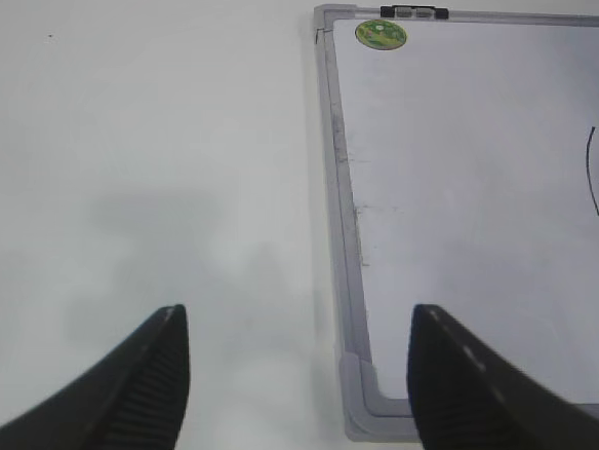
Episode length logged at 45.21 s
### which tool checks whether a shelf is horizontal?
A spirit level

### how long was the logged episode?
The episode was logged at 45.21 s.

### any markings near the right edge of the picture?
Yes, there's a thin, dark curved line on the white panel there.

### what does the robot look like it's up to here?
It's held open over a framed board on a white surface, maybe to work on the board, but the exact task isn't clear.

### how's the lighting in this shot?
Soft and even, slightly dim

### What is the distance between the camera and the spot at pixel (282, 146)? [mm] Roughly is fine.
437

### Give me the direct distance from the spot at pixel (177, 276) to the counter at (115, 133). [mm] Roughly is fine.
160

